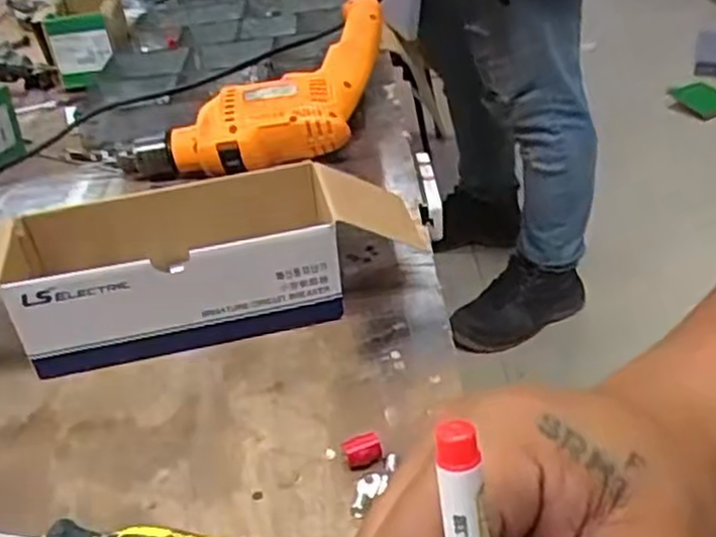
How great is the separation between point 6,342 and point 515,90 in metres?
0.944

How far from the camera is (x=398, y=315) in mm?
551

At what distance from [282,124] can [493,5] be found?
1.849 ft

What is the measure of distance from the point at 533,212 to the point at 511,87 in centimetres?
22.5

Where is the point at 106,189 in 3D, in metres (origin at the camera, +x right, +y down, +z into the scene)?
(-0.254, -0.080, 0.766)

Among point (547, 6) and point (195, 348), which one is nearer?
point (195, 348)

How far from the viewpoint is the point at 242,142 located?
0.723 metres

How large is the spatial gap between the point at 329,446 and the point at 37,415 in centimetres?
19.5

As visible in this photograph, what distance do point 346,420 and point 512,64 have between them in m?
0.902

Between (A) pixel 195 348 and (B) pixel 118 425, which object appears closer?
(B) pixel 118 425

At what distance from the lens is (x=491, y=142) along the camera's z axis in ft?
5.276

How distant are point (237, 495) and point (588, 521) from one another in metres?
0.275

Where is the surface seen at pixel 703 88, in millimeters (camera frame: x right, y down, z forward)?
(1045, -546, 2371)

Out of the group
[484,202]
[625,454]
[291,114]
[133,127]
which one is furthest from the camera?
[484,202]

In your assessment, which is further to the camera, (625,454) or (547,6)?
(547,6)

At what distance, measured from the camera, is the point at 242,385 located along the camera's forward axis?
505mm

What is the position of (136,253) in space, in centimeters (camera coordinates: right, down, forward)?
(-17.1, -1.1, 58.9)

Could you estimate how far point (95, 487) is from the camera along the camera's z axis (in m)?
0.447

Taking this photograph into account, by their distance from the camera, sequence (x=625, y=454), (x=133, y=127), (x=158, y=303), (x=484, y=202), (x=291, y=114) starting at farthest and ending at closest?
(x=484, y=202), (x=133, y=127), (x=291, y=114), (x=158, y=303), (x=625, y=454)

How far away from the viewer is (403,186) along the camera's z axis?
0.707 meters

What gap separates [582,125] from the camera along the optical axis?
1300 mm

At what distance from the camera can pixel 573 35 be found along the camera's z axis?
48.96 inches

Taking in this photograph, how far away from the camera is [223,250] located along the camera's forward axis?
49.9cm
